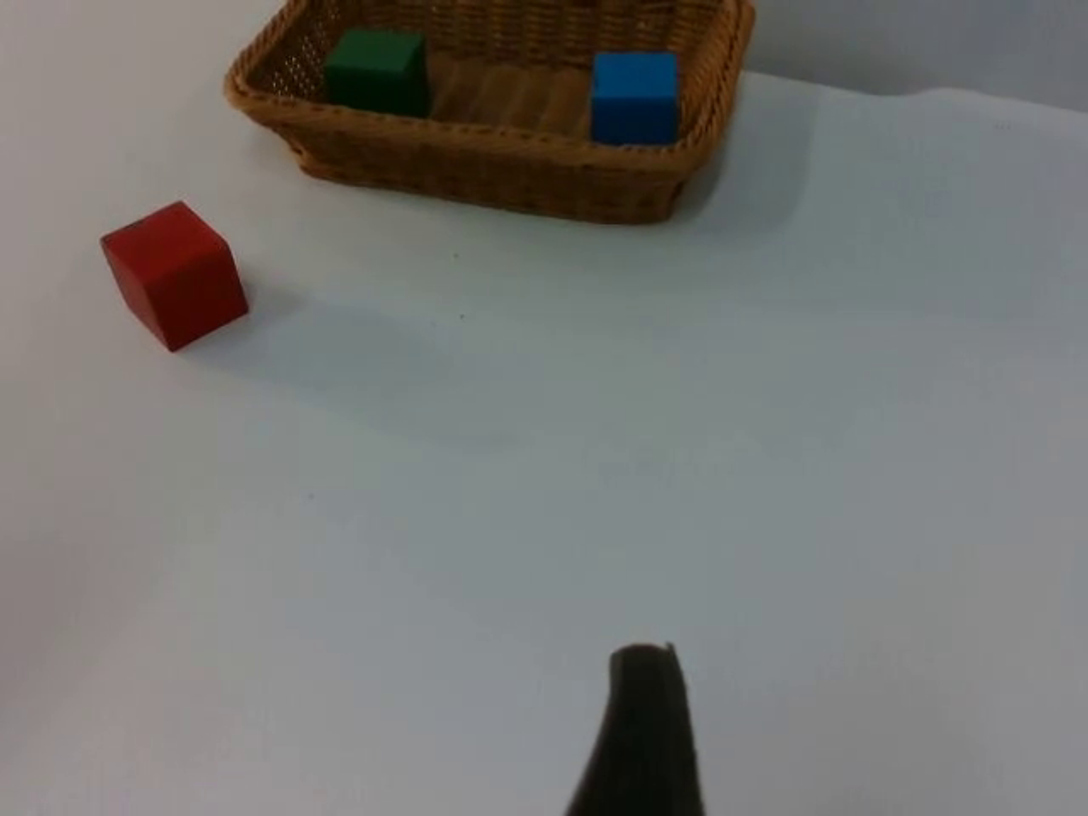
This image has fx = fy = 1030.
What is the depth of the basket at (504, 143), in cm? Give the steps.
Physical size ≈ 27.6 cm
Opposite edges: (242, 111), (730, 111)
Apparent size = 730 - 242 = 488 px
Distance from the camera = focal length × physical size / apparent size = 1030 × 27.6 / 488 = 58.3 cm
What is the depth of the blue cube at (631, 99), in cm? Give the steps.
Physical size ≈ 4.7 cm
Opposite edges: (592, 99), (675, 99)
Apparent size = 675 - 592 = 83 px
Distance from the camera = focal length × physical size / apparent size = 1030 × 4.7 / 83 = 58.3 cm
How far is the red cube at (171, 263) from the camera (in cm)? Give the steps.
Physical size ≈ 6.7 cm
Opposite edges: (148, 216), (206, 333)
Apparent size = √((206 - 148)² + (333 - 216)²) = 131 px
Distance from the camera = focal length × physical size / apparent size = 1030 × 6.7 / 131 = 52.7 cm
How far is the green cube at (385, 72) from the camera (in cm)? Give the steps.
Physical size ≈ 6.0 cm
Opposite edges: (325, 69), (425, 75)
Apparent size = √((425 - 325)² + (75 - 69)²) = 100 px
Distance from the camera = focal length × physical size / apparent size = 1030 × 6.0 / 100 = 61.8 cm
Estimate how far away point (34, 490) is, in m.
0.49
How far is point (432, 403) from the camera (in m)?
0.53
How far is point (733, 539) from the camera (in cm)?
46.9
